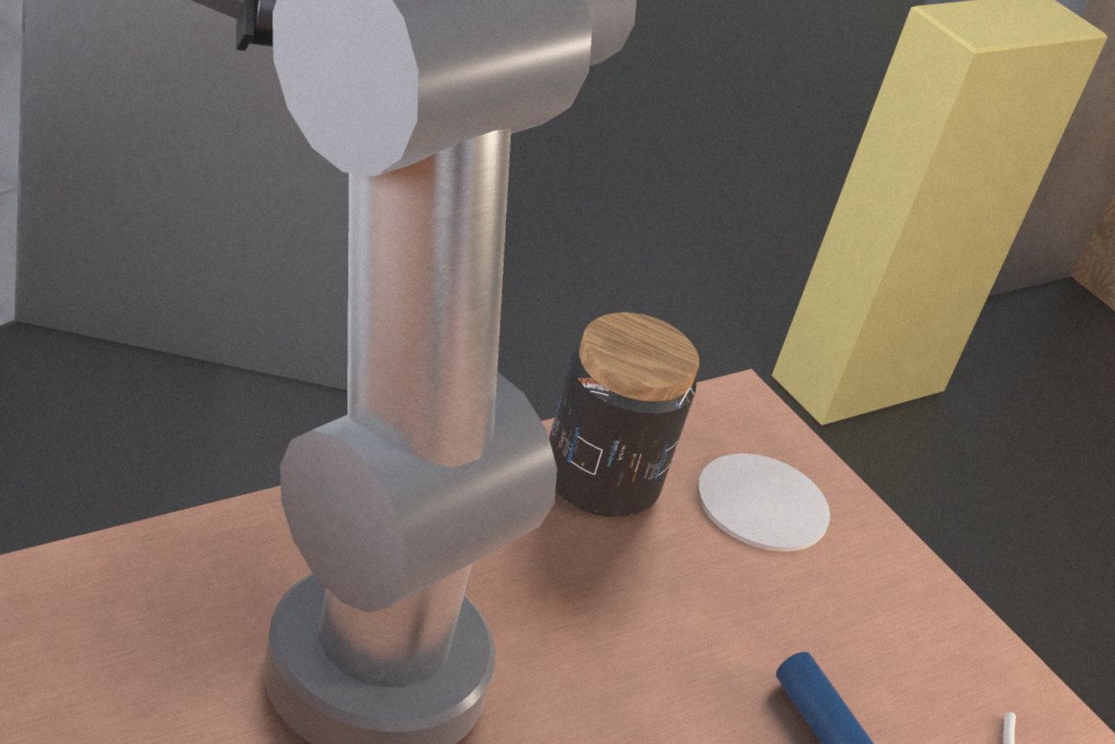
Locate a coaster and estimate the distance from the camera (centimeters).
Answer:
[763,502], 111.1 centimeters

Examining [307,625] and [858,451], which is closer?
[307,625]

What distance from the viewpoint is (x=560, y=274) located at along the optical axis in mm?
2447

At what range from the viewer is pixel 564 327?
234.4cm

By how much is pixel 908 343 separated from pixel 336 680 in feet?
5.074

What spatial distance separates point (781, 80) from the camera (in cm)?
313.1

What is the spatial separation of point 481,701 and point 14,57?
4.113 ft

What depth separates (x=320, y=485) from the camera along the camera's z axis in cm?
80.3

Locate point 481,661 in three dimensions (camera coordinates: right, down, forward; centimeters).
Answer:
(-4.2, 15.8, 90.2)

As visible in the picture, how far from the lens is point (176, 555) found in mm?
963

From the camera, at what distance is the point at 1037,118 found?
2.105 metres

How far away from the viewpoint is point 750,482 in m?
1.125

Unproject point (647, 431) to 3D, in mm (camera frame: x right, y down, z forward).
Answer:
(56, 37, 1022)

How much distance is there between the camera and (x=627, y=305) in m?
2.423

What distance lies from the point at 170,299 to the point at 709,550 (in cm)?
116.3

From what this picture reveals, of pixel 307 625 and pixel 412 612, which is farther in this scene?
pixel 307 625

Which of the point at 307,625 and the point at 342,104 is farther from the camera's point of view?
the point at 307,625

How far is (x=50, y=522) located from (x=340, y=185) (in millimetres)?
505
